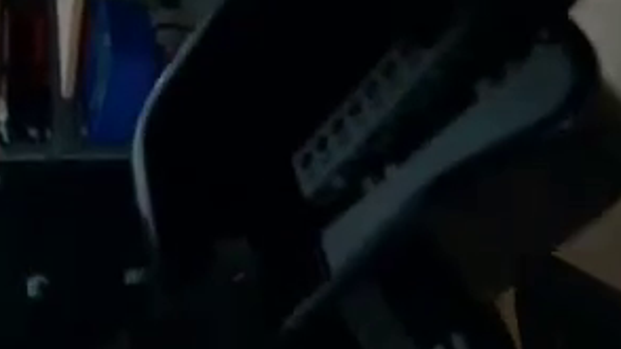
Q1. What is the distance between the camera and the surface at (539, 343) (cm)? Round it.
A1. 10 centimetres.

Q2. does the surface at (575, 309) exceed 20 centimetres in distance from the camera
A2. No.

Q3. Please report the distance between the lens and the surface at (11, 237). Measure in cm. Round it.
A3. 24 centimetres.

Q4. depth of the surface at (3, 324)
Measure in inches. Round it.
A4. 9 inches.

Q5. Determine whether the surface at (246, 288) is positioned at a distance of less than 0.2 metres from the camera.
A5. Yes.

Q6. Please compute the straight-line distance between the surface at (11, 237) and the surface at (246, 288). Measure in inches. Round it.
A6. 7 inches.

